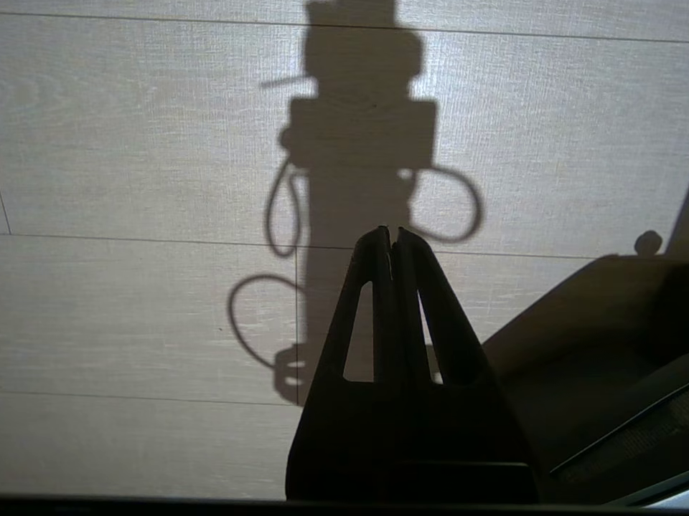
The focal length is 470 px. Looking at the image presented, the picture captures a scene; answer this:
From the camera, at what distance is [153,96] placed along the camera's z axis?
1.354 feet

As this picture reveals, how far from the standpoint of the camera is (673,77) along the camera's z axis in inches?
15.58

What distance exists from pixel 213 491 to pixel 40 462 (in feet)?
0.732

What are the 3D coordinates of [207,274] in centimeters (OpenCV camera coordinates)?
(-13.9, 1.6, 47.7)

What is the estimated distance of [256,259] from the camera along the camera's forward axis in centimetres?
46.9

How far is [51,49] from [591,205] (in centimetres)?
50.1

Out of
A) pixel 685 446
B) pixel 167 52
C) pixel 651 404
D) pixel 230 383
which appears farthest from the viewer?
pixel 230 383

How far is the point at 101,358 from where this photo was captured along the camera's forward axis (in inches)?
20.65

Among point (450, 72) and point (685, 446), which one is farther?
point (450, 72)

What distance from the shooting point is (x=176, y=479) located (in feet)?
1.953

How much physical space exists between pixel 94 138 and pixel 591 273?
1.615 feet

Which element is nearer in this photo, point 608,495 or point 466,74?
point 608,495

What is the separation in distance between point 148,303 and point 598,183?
1.510 ft

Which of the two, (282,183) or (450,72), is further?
(282,183)

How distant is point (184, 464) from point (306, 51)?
0.500 m

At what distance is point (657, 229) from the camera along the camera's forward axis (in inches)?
17.60

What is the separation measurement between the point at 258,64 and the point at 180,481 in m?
0.510

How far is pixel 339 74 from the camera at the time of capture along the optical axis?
403 mm

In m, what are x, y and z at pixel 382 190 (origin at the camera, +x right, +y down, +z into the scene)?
(0.035, -0.063, 0.440)

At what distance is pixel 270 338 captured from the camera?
50.4cm

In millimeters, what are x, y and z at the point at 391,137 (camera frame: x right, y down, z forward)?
(42, -108, 421)

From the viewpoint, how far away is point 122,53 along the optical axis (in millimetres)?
400

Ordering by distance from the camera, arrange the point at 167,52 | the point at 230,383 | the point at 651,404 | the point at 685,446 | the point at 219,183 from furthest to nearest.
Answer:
the point at 230,383 > the point at 219,183 > the point at 167,52 > the point at 651,404 > the point at 685,446
